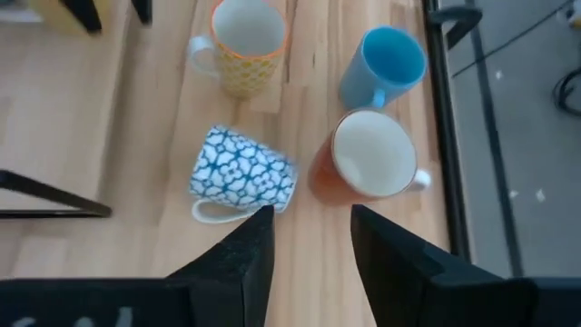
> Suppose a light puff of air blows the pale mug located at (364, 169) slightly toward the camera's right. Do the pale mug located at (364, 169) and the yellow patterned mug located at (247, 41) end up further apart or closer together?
further apart
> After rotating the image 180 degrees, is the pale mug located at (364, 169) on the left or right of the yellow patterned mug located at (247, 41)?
left
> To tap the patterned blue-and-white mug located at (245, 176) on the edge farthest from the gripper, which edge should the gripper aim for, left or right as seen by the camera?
left
